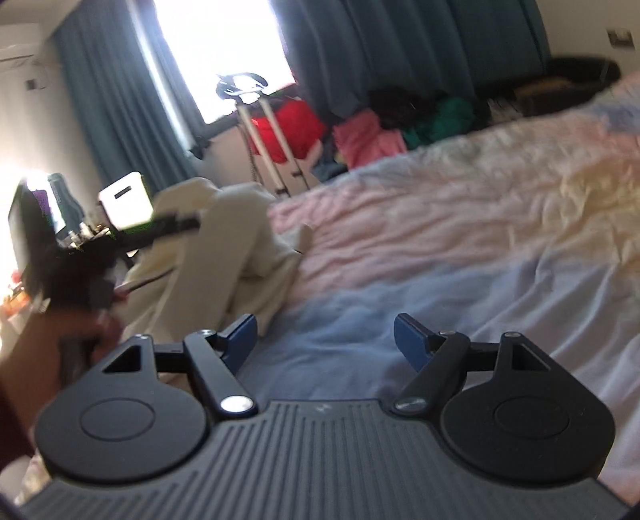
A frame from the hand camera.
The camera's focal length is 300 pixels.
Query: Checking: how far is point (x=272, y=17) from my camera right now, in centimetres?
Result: It's about 128.5 centimetres away.
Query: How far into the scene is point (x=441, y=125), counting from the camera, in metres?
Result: It's about 1.045 metres away.
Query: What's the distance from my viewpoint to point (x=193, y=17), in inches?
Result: The camera is 51.9 inches from point (x=193, y=17).
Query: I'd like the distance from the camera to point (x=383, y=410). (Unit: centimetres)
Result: Roughly 5.6 centimetres.
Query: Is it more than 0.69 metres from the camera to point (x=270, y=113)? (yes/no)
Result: Yes
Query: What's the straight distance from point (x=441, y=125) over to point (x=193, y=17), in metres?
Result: Around 1.657 metres.
